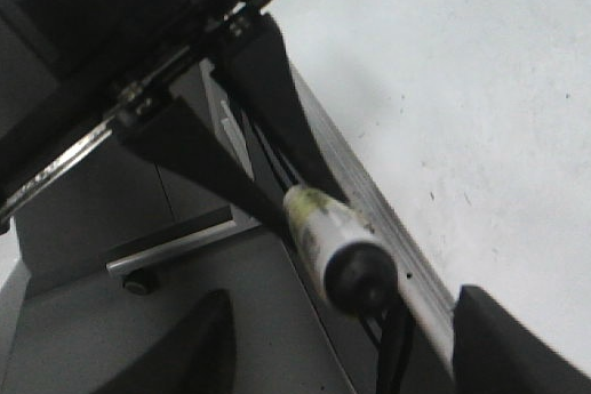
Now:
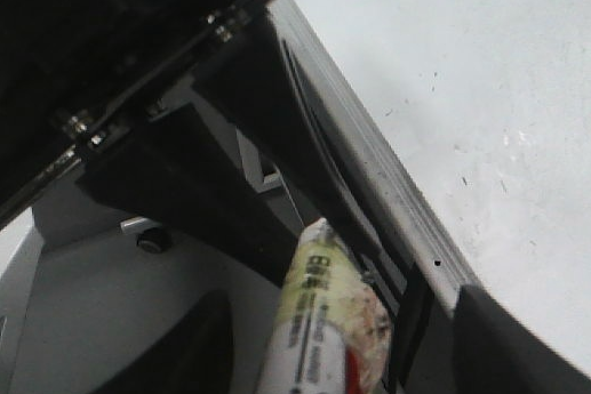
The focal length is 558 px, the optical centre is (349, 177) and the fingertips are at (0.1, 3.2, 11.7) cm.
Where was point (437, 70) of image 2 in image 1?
[404, 93]
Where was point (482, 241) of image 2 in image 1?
[450, 252]
